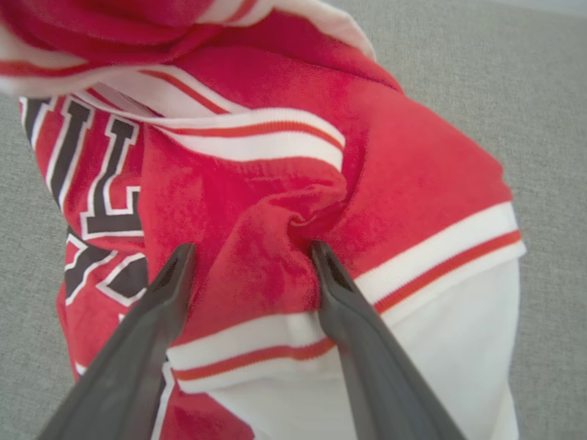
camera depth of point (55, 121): 0.12 m.
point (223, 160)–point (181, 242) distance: 0.03 m.
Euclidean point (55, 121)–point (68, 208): 0.04 m.
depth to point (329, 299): 0.09 m.
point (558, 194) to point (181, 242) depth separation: 0.05 m.
